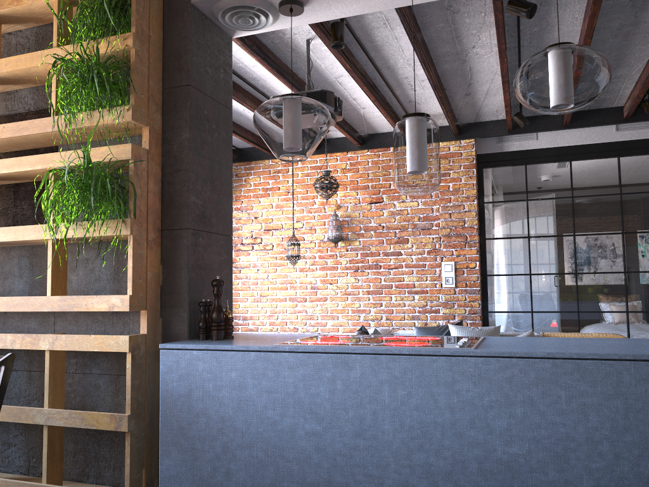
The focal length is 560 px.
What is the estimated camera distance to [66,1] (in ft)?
8.88

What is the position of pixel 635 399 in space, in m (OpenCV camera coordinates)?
(0.96, 0.47, 1.73)

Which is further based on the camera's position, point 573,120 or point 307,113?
point 573,120

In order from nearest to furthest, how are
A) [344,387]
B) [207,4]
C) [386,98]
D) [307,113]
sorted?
[344,387], [307,113], [207,4], [386,98]

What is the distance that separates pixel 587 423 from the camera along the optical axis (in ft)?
5.81

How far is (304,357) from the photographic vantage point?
211 cm

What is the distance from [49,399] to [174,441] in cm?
68

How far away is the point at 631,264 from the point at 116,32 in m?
4.87

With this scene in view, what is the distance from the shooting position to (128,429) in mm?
2347

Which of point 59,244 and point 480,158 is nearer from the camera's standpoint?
point 59,244

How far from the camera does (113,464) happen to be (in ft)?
8.55

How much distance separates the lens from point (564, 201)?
5.57m

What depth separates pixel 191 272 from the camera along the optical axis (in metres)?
2.56

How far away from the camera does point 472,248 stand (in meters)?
5.64

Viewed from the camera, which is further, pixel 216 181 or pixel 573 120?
pixel 573 120

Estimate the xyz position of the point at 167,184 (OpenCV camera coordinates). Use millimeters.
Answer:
(-729, -293, 2613)

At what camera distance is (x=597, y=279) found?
5419 millimetres

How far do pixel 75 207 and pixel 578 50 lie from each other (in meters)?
2.03

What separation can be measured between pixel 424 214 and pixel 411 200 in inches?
8.1

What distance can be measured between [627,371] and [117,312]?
2128 millimetres

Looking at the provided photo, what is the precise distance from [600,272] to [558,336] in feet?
2.87

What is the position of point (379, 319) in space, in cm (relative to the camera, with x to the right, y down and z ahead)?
(58, 76, 591)

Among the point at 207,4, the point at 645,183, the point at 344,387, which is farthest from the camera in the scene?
the point at 645,183
